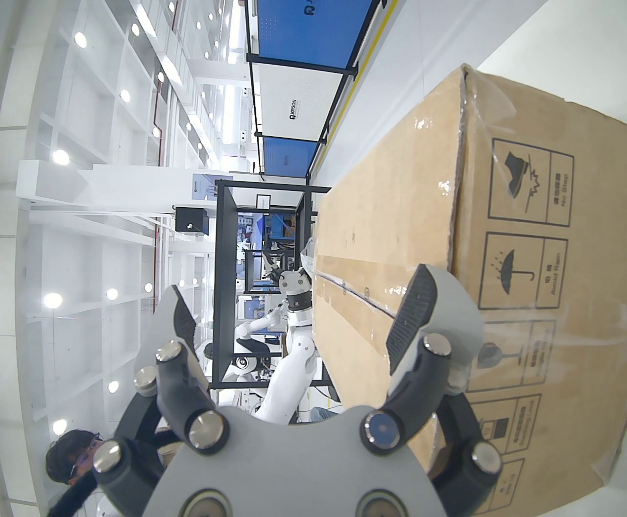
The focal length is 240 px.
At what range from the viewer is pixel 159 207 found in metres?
3.159

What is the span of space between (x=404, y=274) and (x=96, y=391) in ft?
16.146

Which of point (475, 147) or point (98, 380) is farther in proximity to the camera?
point (98, 380)

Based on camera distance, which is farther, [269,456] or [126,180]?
[126,180]

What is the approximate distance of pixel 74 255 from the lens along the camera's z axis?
10.175 ft

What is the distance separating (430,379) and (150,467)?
81 millimetres

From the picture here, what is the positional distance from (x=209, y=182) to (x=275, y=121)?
1.199m

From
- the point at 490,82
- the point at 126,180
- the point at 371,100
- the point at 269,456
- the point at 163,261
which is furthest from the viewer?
the point at 163,261

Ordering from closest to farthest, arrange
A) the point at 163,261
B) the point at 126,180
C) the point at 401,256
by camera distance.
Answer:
the point at 401,256 → the point at 126,180 → the point at 163,261

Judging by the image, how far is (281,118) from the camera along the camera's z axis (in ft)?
9.610

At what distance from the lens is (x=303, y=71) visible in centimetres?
223.1

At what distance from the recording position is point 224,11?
4.831 metres

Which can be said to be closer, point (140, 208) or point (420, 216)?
point (420, 216)

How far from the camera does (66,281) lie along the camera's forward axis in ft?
9.857

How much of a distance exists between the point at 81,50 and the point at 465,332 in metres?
5.027

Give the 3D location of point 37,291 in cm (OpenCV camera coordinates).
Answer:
(-312.3, 31.2, 263.5)

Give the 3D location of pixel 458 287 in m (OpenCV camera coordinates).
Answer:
(0.056, 0.009, 0.085)

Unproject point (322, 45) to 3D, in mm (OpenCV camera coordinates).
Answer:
(163, -1922, 1959)

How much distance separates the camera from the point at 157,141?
172.50 inches

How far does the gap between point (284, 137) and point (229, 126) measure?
9.531ft

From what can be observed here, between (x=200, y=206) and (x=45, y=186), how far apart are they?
165.9 centimetres

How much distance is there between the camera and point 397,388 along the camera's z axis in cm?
7.0

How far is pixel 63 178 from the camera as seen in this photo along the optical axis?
2.689 meters
